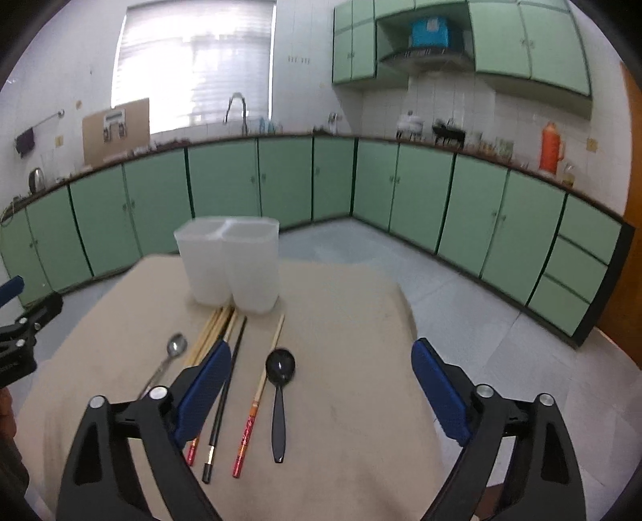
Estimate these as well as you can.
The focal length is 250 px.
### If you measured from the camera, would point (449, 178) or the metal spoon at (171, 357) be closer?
The metal spoon at (171, 357) is in front.

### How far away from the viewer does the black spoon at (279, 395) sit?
That's 23.8 centimeters.

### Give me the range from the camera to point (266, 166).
Approximately 158.2 centimeters.

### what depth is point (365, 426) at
It's about 20.9 centimeters away.

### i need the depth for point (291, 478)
16.0 centimeters from the camera.

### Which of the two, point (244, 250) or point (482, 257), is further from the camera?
Point (482, 257) is further away.

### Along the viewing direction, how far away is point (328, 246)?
Estimated at 175.8 centimeters.

